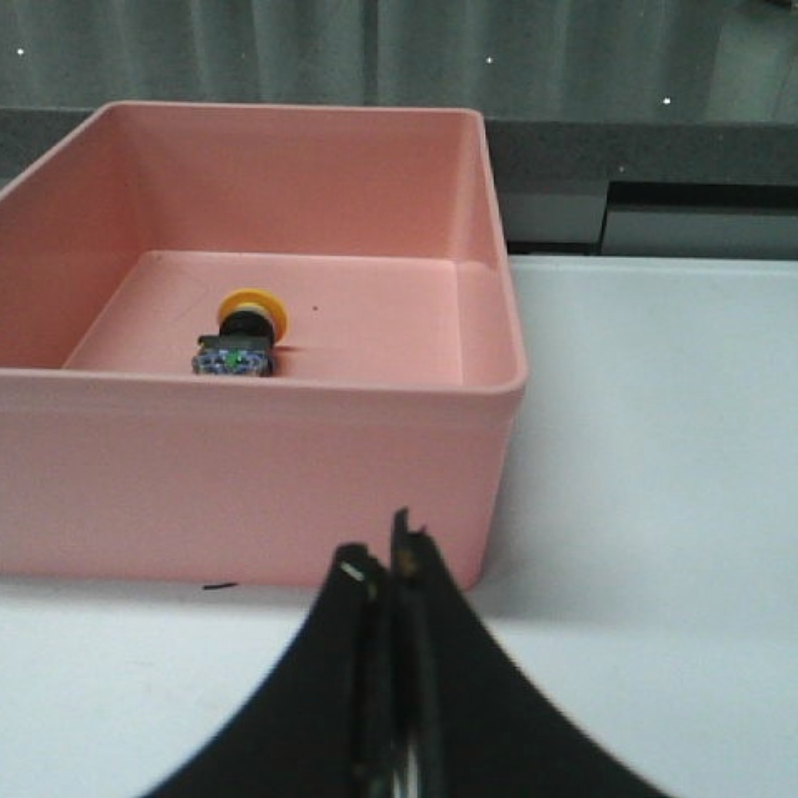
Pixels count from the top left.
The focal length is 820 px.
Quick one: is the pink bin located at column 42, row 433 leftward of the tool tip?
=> yes
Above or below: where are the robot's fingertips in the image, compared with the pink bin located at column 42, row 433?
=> below
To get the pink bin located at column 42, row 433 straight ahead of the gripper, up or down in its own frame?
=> down
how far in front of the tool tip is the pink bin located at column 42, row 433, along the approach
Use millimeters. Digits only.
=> 154
